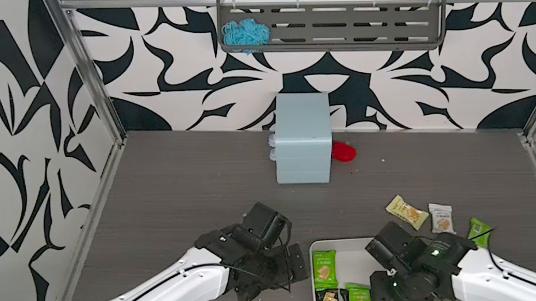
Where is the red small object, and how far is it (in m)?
(342, 152), 1.175 m
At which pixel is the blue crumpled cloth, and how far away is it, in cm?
(247, 35), 92.5 cm
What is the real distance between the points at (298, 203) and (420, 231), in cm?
29.6
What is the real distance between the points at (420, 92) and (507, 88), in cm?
22.3
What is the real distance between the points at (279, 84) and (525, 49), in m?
0.616
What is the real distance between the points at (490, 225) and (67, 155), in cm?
100.9
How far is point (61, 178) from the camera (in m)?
0.998
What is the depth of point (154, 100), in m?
1.183
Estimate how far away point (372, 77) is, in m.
1.134
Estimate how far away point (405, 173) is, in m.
1.144
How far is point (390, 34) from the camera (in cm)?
95.3
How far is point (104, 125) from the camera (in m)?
1.200
